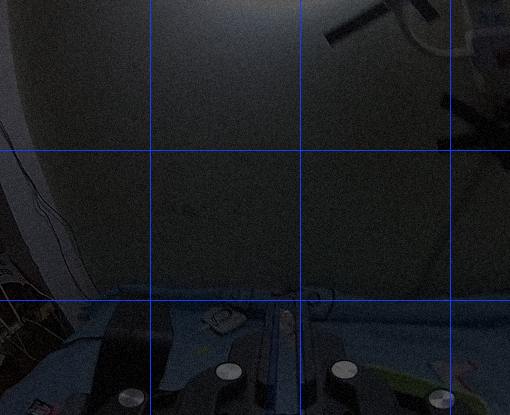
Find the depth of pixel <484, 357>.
About 0.272 metres.
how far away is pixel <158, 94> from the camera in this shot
About 0.490 metres.
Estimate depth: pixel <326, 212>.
About 0.432 metres.
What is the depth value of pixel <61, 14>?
About 0.530 metres.
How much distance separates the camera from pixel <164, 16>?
About 0.425 metres.
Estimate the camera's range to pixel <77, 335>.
About 0.670 metres.
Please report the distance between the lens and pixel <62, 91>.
About 0.619 metres.
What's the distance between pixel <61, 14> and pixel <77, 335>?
About 0.781 metres.
